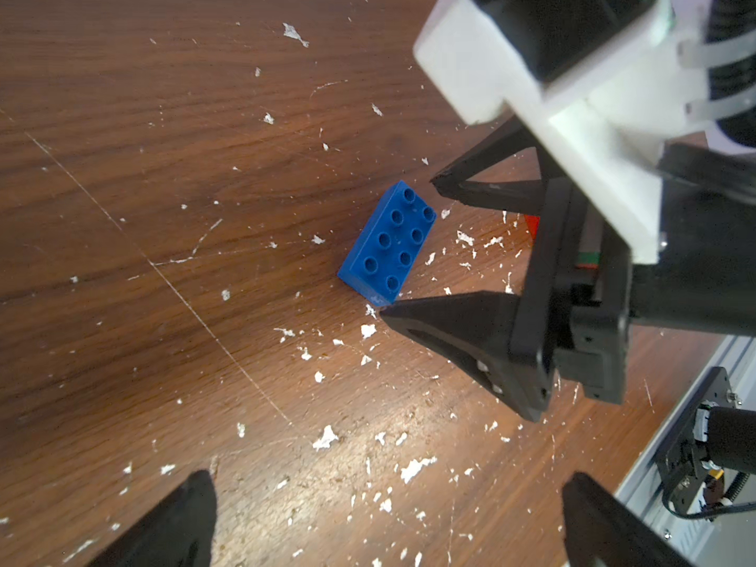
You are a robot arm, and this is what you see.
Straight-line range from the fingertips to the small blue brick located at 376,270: 11 centimeters.
